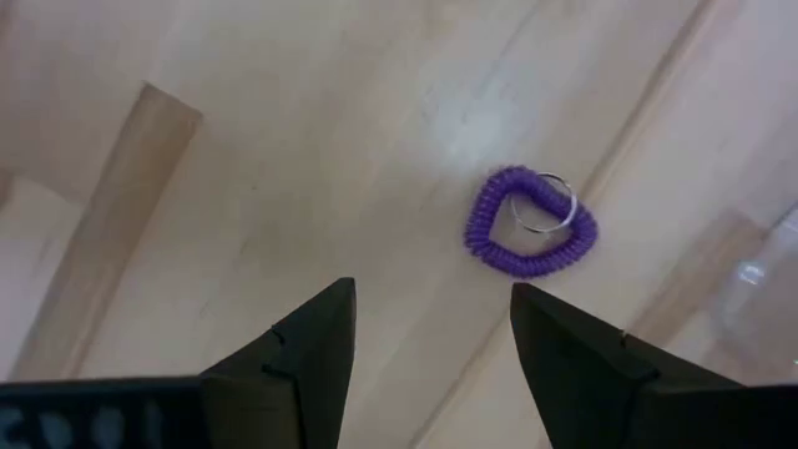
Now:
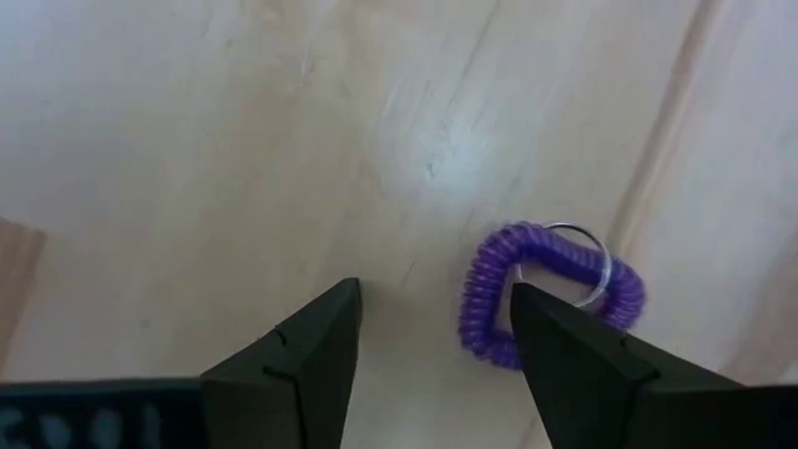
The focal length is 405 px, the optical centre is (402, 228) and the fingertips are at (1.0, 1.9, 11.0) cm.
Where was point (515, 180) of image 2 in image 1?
[522, 137]
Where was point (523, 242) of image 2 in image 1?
[519, 180]
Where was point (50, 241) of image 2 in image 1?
[205, 121]
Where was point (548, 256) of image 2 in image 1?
[534, 193]
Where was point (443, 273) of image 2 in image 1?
[459, 194]
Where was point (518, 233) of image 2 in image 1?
[517, 173]
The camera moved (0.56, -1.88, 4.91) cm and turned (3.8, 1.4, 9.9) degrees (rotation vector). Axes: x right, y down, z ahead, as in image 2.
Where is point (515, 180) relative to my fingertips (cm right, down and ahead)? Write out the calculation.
In image 1: (522, 137)
Lens distortion: small
Without the rotation = (522, 137) rotated by (-3.8, -1.4, -9.9) degrees = (495, 147)
Parallax in y = 147 - 180 = -33 px
Pixels from centre = 147 - 228 = -81 px
Depth = (focal length * move down - pixels from centre * move ahead) / parallax = (405 * (-1.88) - (-81) * 4.91) / (-33) = (-761.4 - (-397.71)) / (-33) = -363.69 / (-33) = 11.0 cm
Right of the camera = (x - centre x) * depth / focal length = (515 - 402) * 11.0 / 405 = 3.1 cm
Down from the camera = (y - centre y) * depth / focal length = (180 - 228) * 11.0 / 405 = -1.3 cm
Offset = (right, down, depth) - fingertips = (3.1, -1.3, 11.0) - (1.0, 1.9, 11.0) = (2.1, -3.2, 0.0) cm
Is that point where the fingertips would close? no
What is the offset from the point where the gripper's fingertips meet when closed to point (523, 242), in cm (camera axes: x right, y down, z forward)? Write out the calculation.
In image 1: (519, 180)
Lens distortion: small
Without the rotation = (519, 180) rotated by (-3.8, -1.4, -9.9) degrees = (500, 189)
Parallax in y = 189 - 242 = -53 px
Pixels from centre = 189 - 228 = -39 px
Depth = (focal length * move down - pixels from centre * move ahead) / parallax = (405 * (-1.88) - (-39) * 4.91) / (-53) = (-761.4 - (-191.49)) / (-53) = -569.91 / (-53) = 10.8 cm
Right of the camera = (x - centre x) * depth / focal length = (523 - 402) * 10.8 / 405 = 3.2 cm
Down from the camera = (y - centre y) * depth / focal length = (242 - 228) * 10.8 / 405 = 0.4 cm
Offset = (right, down, depth) - fingertips = (3.2, 0.4, 10.8) - (1.0, 1.9, 11.0) = (2.2, -1.5, -0.2) cm
Is that point where the fingertips would close? maybe
